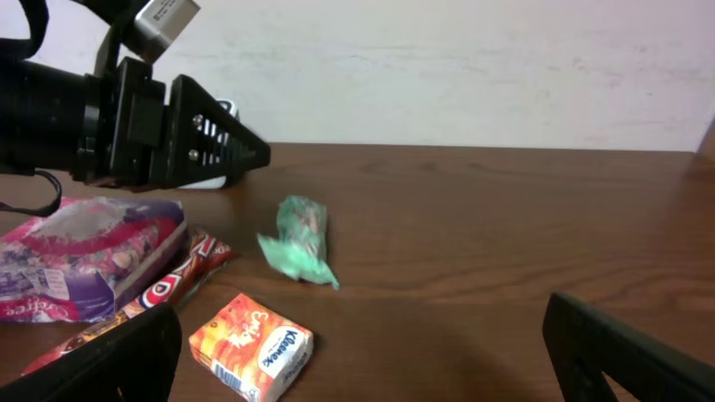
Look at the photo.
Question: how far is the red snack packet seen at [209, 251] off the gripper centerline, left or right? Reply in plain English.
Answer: 133mm to the left or so.

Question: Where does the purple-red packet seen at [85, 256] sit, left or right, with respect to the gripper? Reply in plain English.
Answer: It's left for the purple-red packet seen at [85, 256].

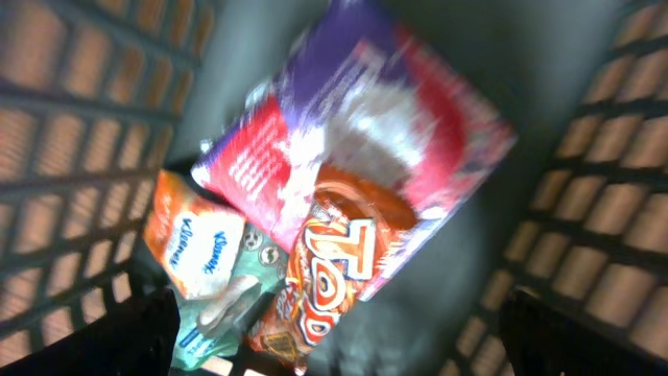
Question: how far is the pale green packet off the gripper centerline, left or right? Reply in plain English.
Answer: 76mm to the left or so.

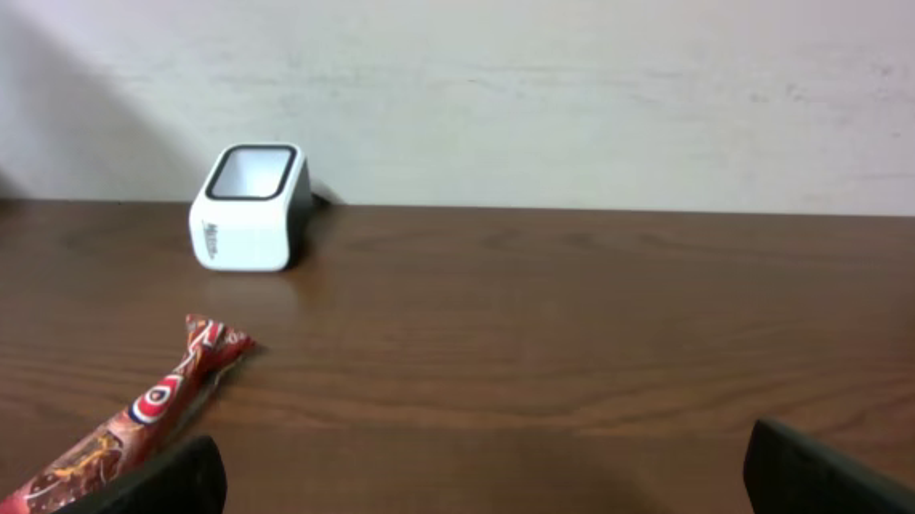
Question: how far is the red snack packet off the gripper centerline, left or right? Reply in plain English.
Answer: 183mm to the left or so.

